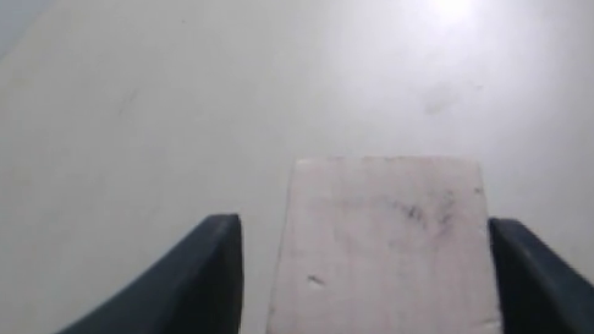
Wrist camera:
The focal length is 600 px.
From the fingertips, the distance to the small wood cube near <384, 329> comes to 24 mm.
